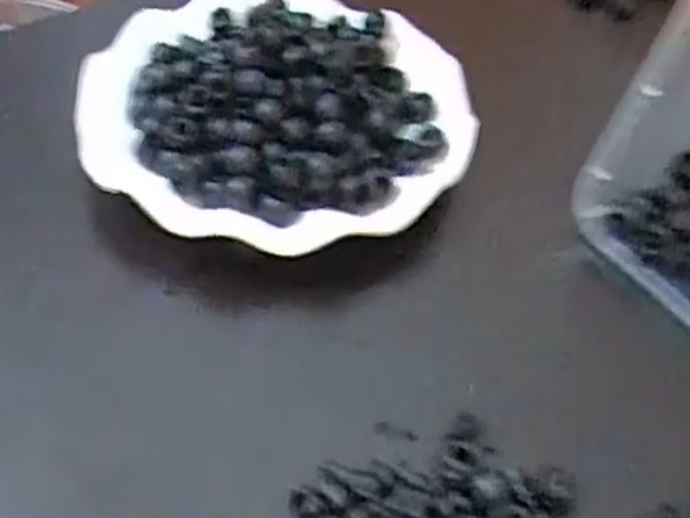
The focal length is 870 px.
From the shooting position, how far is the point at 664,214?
394 mm

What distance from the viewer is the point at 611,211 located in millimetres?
405

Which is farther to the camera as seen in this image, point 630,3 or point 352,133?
point 630,3

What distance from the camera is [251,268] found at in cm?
37.8

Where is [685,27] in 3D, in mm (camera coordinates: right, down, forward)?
(126, -86, 341)

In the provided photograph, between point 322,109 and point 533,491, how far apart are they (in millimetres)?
178

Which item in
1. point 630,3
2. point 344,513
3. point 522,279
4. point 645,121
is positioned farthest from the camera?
point 630,3

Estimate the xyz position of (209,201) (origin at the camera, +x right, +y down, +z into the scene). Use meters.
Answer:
(-0.059, -0.025, 0.379)

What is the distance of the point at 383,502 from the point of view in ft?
1.014

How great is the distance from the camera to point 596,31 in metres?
0.538

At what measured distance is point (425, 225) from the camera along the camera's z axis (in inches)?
14.97

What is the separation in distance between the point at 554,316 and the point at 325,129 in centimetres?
14.2

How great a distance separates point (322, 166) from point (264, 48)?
0.072 meters

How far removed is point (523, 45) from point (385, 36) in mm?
159

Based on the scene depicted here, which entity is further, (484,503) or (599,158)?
(599,158)

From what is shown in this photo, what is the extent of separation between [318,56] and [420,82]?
0.056 metres

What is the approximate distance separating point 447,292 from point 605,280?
74 millimetres

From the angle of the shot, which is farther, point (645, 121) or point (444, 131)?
point (444, 131)

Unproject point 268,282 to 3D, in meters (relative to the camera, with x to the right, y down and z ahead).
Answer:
(-0.034, 0.010, 0.386)

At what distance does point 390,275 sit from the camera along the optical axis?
1.286ft

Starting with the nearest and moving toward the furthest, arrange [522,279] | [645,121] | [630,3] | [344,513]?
[344,513]
[645,121]
[522,279]
[630,3]

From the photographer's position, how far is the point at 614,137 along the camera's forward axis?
0.382m

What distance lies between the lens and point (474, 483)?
314 millimetres
